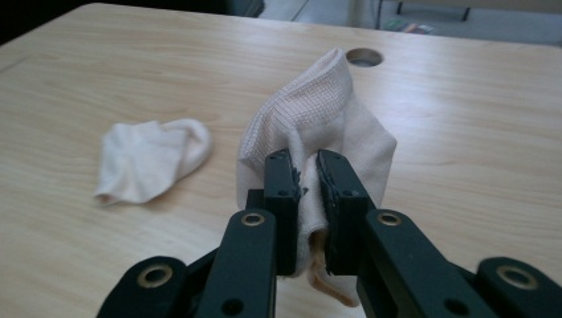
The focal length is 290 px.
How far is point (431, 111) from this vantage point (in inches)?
11.86

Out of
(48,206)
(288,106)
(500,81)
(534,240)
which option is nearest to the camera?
(288,106)

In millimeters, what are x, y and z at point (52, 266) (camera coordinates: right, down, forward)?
(-166, 79, 207)

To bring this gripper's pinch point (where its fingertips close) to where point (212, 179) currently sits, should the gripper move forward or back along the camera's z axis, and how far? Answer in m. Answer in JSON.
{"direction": "forward", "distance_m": 0.142}

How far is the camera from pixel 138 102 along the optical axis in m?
0.336

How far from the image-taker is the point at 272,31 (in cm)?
44.4

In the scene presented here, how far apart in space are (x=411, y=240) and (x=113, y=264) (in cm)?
21.6

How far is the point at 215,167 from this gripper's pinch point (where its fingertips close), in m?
0.166

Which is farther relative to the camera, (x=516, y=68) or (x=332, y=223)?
(x=516, y=68)

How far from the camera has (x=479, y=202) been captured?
22.7 cm

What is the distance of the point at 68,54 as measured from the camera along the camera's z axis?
1.395 ft

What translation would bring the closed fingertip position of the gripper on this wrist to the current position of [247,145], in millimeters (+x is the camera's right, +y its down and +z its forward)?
(-23, -12, 9)

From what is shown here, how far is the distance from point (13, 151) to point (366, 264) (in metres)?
0.367

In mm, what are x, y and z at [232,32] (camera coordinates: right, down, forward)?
(-75, -197, 448)

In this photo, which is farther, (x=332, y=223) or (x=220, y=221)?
(x=220, y=221)

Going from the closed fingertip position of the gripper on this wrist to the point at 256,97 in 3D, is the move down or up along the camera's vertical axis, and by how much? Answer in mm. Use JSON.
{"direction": "up", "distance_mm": 77}

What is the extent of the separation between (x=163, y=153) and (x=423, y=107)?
0.869ft

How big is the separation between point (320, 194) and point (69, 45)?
529 mm

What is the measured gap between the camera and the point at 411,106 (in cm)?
30.8

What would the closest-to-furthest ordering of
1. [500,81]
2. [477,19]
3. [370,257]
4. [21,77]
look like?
1. [370,257]
2. [500,81]
3. [21,77]
4. [477,19]

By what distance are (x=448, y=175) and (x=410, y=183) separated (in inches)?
1.41

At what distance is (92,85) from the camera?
1.205ft

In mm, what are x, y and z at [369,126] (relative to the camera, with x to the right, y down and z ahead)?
(45, -16, 146)

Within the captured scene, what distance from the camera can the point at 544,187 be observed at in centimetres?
23.3

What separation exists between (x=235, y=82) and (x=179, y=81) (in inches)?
2.83

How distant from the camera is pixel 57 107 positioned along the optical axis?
33.8cm
